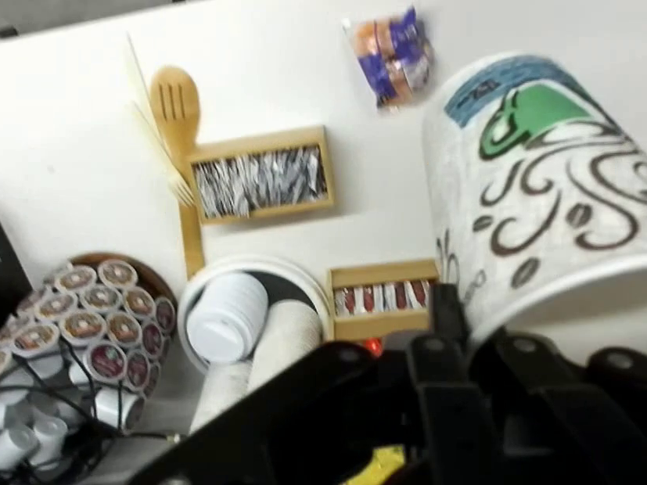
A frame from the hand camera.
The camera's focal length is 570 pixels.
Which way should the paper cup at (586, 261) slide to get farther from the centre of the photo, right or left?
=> right
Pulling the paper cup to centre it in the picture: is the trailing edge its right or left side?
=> right
